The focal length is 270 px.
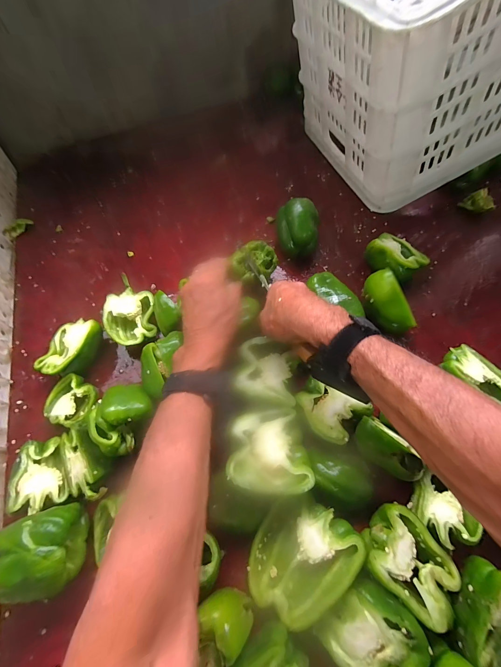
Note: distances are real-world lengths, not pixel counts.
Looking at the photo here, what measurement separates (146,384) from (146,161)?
55.3cm

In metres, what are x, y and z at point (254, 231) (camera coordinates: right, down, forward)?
(0.008, -0.195, 0.523)

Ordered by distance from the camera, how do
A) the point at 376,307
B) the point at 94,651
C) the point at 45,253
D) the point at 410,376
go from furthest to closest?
1. the point at 45,253
2. the point at 376,307
3. the point at 410,376
4. the point at 94,651

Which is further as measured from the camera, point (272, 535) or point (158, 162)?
point (158, 162)

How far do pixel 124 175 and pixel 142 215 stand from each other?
5.51 inches

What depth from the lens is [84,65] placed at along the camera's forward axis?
0.580 m

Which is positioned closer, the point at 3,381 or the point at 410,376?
the point at 410,376

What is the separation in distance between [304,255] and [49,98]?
0.664 m

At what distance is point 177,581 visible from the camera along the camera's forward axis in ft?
0.576

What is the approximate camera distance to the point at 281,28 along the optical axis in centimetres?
63.2

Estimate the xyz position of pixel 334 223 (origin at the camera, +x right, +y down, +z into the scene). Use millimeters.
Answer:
(162, -212, 529)

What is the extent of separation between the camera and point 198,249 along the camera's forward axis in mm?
512

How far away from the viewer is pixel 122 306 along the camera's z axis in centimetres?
41.8

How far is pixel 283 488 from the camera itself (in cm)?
27.7

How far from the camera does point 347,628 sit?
24.6 cm

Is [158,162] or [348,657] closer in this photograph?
[348,657]

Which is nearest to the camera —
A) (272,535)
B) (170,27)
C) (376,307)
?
(272,535)

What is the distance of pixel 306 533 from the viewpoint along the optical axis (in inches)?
10.93

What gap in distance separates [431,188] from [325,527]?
59.1 cm

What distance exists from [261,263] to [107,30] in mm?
606

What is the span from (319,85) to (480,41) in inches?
10.09

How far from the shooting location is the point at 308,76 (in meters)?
0.524

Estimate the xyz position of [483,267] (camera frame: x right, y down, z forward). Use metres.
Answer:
(0.397, -0.112, 0.466)
